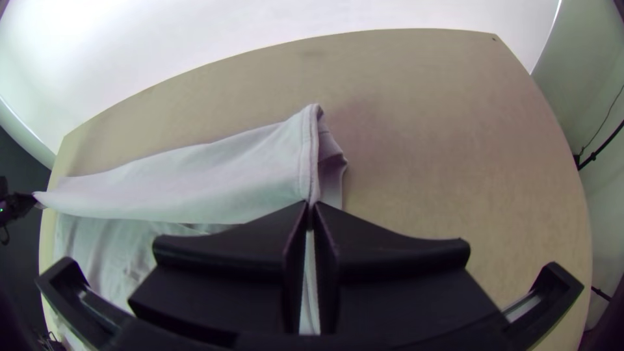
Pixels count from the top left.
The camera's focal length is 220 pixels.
What's the distance from my viewpoint to the spot at (455, 186)? -> 5.9 inches
For this image, determine the depth of the spot at (210, 277). -> 1.5 inches
Estimate the distance between the camera and the spot at (351, 208). -> 6.3 inches
Determine whether the spot at (445, 302) is positioned at a distance of less than 0.52 inches from the camera. Answer yes or no. -> no
Is the spot at (301, 56) further back in the scene than the spot at (490, 190)? Answer yes or no. -> yes
Tell me the distance between the camera and the spot at (496, 184). -> 5.6 inches
How far is the spot at (210, 277) located from the spot at (490, 190)? -> 7.9 inches
